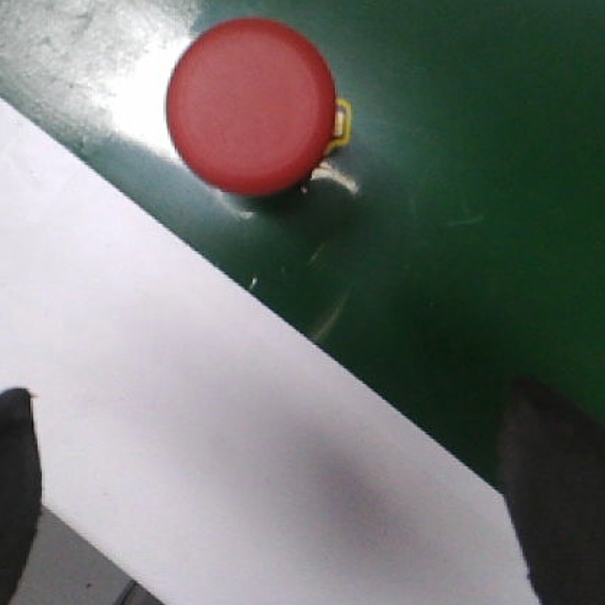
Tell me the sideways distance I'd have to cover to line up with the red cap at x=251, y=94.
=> 7 mm left.
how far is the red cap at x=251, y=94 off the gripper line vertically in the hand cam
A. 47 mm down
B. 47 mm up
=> B
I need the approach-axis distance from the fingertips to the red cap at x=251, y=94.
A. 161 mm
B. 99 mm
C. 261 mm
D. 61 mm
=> D
